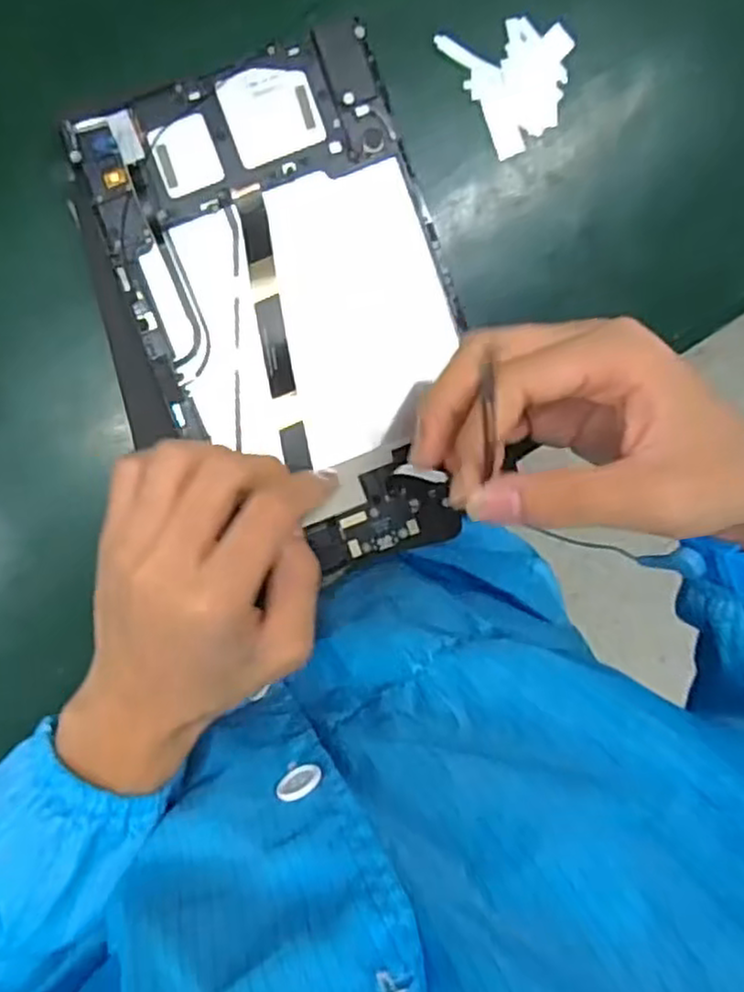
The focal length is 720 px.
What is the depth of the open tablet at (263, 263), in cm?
34.8
